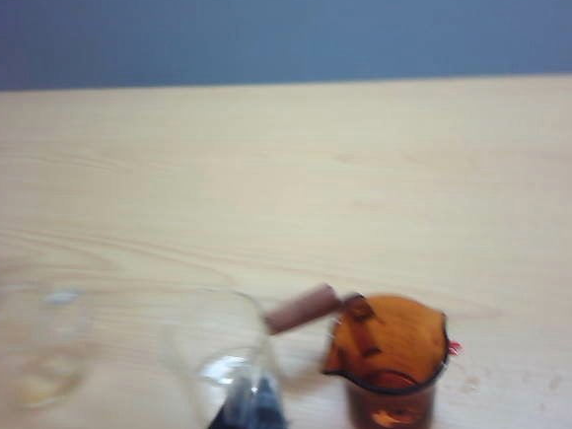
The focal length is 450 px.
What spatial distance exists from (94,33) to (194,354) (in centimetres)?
57.2

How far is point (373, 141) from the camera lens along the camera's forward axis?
0.49m

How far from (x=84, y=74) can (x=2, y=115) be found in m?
0.14

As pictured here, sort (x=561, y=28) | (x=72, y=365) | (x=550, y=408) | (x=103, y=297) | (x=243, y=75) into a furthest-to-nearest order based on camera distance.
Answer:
1. (x=243, y=75)
2. (x=561, y=28)
3. (x=103, y=297)
4. (x=72, y=365)
5. (x=550, y=408)

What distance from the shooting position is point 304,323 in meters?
0.27

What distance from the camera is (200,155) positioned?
52.7 cm

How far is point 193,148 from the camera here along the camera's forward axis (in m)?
0.54

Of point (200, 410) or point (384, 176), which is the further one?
point (384, 176)

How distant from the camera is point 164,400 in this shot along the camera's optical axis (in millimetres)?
290

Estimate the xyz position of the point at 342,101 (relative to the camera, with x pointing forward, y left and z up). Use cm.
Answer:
(57.9, -7.4, 14.7)

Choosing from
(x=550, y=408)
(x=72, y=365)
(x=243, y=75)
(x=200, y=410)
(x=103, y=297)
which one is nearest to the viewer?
(x=550, y=408)

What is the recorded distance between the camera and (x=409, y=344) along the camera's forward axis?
0.24 meters

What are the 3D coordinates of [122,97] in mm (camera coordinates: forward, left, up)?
(706, 253, 183)

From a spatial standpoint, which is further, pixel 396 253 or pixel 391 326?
pixel 396 253

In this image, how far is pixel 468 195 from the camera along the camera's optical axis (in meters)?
0.39

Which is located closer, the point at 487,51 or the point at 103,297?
the point at 103,297

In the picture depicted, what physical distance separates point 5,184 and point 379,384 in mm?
494

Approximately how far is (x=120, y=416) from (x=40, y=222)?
0.861 ft

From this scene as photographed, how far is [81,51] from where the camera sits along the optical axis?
0.72 metres

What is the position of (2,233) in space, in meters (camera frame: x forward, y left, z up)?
(0.463, 0.287, -0.019)

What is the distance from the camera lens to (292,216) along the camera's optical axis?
41.2 centimetres

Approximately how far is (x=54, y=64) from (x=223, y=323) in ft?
2.06

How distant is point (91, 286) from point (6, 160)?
31.8 cm
